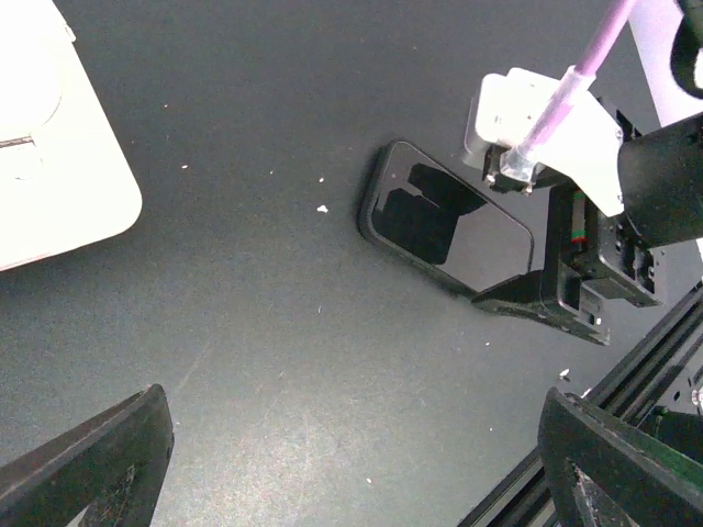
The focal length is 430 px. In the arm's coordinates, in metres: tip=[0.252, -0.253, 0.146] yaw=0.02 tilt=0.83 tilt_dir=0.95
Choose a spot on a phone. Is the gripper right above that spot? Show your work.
Phone: at (421, 213)
Where the gripper would land: (203, 378)
Offset right in the picture ≈ 0.135 m
Offset up in the picture ≈ 0.105 m
Picture right, in the arm's axes = (cos(yaw), sin(yaw)) = (cos(0.02), sin(0.02)) = (1.000, 0.020)
Picture up, in the arm's axes = (-sin(yaw), cos(yaw)) = (-0.020, 1.000)
Move = offset right * picture right + offset up * picture up = 0.135 * (1.000, 0.020) + 0.105 * (-0.020, 1.000) = (0.133, 0.108) m
Target = tip + move = (0.252, -0.253) + (0.133, 0.108) = (0.385, -0.145) m
Length of the move = sqrt(0.133^2 + 0.108^2) = 0.171 m
Lined up (within 0.02 m)? 0.171 >= 0.02, so no
